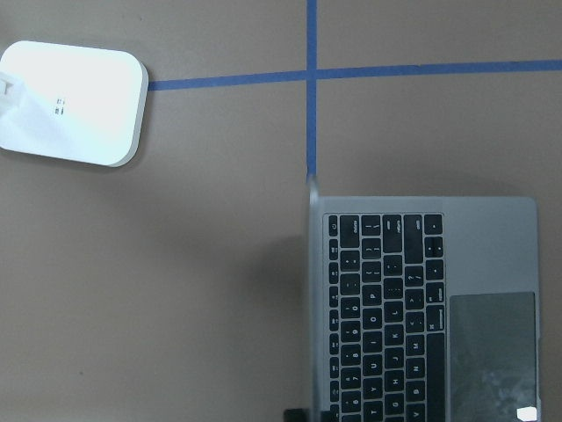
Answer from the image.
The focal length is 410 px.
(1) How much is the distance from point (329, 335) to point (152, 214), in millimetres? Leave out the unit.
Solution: 220
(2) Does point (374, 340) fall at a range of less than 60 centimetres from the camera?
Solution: Yes
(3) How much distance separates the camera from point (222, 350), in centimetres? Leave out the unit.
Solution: 41.3
